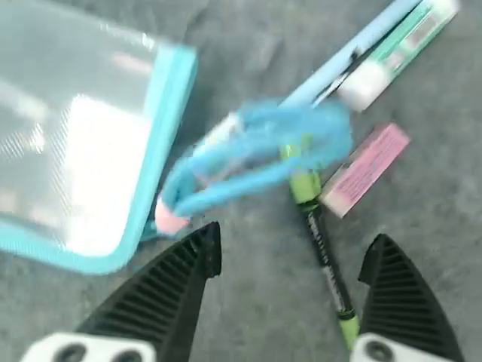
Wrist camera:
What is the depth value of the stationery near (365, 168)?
18.6 cm
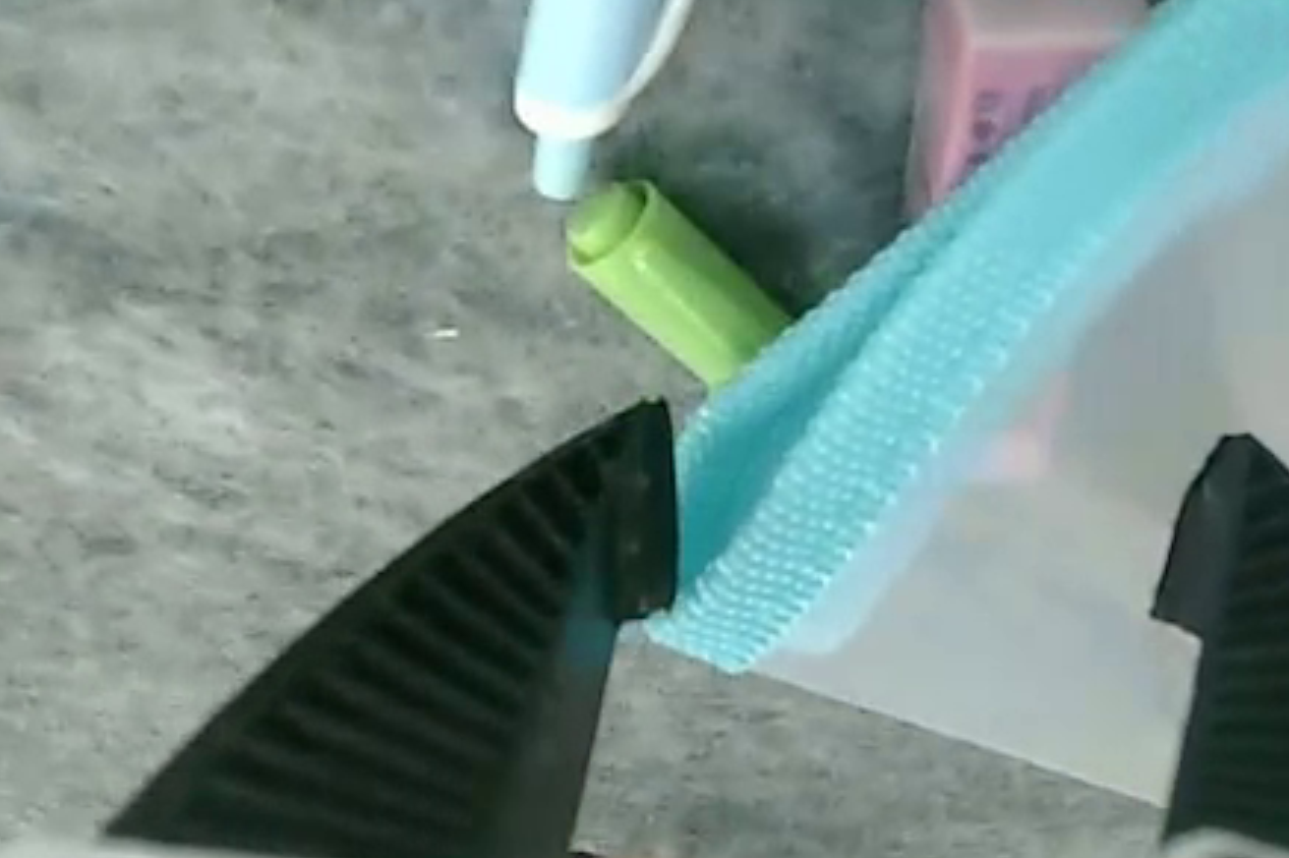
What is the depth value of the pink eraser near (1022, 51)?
10.4 cm
